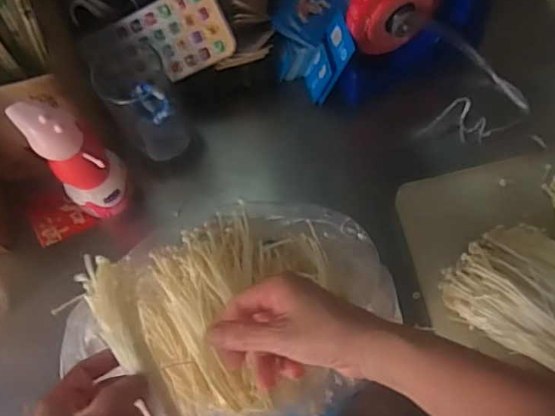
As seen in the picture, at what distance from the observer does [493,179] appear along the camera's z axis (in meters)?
0.678

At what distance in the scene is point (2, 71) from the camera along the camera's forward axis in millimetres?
552

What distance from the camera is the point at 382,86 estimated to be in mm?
714

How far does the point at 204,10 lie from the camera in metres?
0.608

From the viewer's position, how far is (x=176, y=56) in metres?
0.629

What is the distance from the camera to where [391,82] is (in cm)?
71.3
